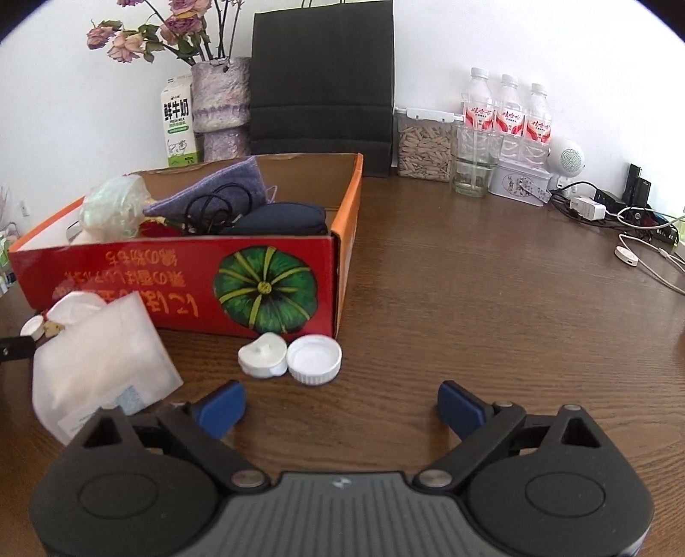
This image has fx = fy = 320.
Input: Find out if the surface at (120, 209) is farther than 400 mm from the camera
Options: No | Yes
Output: No
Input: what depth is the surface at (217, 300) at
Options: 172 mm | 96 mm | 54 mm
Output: 172 mm
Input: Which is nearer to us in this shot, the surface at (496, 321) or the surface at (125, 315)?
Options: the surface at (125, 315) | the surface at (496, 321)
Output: the surface at (125, 315)
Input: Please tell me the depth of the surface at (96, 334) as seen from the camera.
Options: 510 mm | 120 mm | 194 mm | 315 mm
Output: 120 mm
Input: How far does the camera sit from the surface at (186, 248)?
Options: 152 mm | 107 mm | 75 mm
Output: 152 mm
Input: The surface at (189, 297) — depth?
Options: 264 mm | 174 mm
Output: 174 mm
